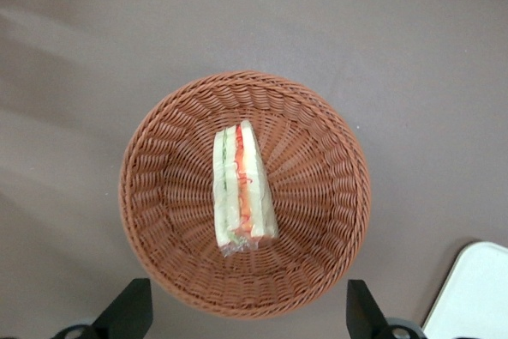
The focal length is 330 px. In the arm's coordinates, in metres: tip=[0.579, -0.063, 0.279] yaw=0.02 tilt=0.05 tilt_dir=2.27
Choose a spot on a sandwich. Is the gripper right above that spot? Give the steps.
Sandwich: pixel (242, 190)
Going straight down, the gripper lands at: (269, 205)
Offset right in the picture ≈ -0.027 m
Offset up in the picture ≈ 0.020 m
Picture right, in the arm's axes = (cos(yaw), sin(yaw)) = (cos(0.02), sin(0.02)) = (1.000, 0.020)
Picture up, in the arm's axes = (-sin(yaw), cos(yaw)) = (-0.020, 1.000)
Move = offset right × picture right + offset up × picture up = -0.027 × (1.000, 0.020) + 0.020 × (-0.020, 1.000) = (-0.027, 0.019) m
Target = tip + move = (0.579, -0.063) + (-0.027, 0.019) = (0.552, -0.044) m
Length of the move = √((-0.027)² + 0.019²) = 0.033 m
Lined up (within 0.02 m)? 0.033 ≥ 0.02, so no
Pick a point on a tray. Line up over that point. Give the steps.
Tray: pixel (497, 303)
Going straight down, the gripper lands at: (269, 205)
Offset right in the picture ≈ 0.305 m
Offset up in the picture ≈ -0.157 m
Picture right, in the arm's axes = (cos(yaw), sin(yaw)) = (cos(0.02), sin(0.02)) = (1.000, 0.020)
Picture up, in the arm's axes = (-sin(yaw), cos(yaw)) = (-0.020, 1.000)
Move = offset right × picture right + offset up × picture up = 0.305 × (1.000, 0.020) + (-0.157) × (-0.020, 1.000) = (0.308, -0.151) m
Target = tip + move = (0.579, -0.063) + (0.308, -0.151) = (0.887, -0.214) m
Length of the move = √(0.308² + (-0.151)²) = 0.343 m
Lined up to begin with (within 0.02 m)? 0.343 ≥ 0.02, so no
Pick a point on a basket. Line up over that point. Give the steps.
Basket: pixel (317, 224)
Going straight down, the gripper lands at: (269, 205)
Offset right in the picture ≈ 0.057 m
Offset up in the picture ≈ -0.041 m
Picture right, in the arm's axes = (cos(yaw), sin(yaw)) = (cos(0.02), sin(0.02)) = (1.000, 0.020)
Picture up, in the arm's axes = (-sin(yaw), cos(yaw)) = (-0.020, 1.000)
Move = offset right × picture right + offset up × picture up = 0.057 × (1.000, 0.020) + (-0.041) × (-0.020, 1.000) = (0.058, -0.040) m
Target = tip + move = (0.579, -0.063) + (0.058, -0.040) = (0.637, -0.103) m
Length of the move = √(0.058² + (-0.040)²) = 0.070 m
Lined up to begin with (within 0.02 m)? 0.070 ≥ 0.02, so no
